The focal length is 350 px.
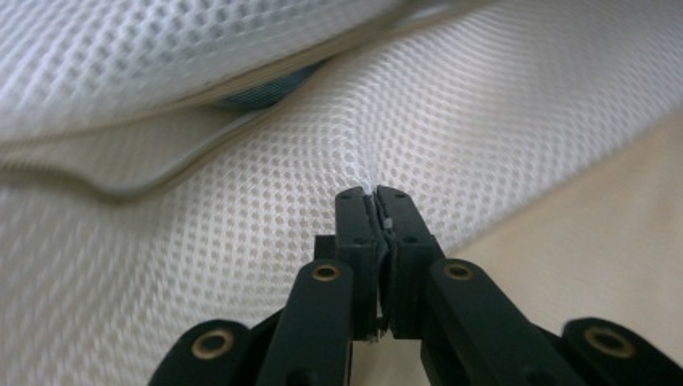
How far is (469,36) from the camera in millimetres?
145

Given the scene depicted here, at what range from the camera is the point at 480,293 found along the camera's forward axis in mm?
65

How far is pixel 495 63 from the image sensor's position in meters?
0.142

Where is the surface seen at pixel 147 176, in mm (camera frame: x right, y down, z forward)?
(-65, -6, 117)

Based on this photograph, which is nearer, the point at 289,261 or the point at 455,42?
the point at 289,261

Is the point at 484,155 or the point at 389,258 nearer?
the point at 389,258

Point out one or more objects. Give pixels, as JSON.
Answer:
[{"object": "mesh", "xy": [484, 103]}]

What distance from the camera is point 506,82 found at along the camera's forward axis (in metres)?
0.138

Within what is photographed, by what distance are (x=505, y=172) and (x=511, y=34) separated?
72 mm

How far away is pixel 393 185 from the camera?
0.372 feet

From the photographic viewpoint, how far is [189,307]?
3.99 inches

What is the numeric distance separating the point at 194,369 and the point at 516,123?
0.126 meters

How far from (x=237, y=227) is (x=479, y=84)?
0.105 metres

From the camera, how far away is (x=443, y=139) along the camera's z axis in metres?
0.123

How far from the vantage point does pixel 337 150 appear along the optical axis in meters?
0.114

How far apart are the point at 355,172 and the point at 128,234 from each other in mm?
74

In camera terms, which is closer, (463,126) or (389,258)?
(389,258)

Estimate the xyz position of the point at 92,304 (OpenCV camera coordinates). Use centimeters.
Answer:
(-6.9, 3.1, 9.6)
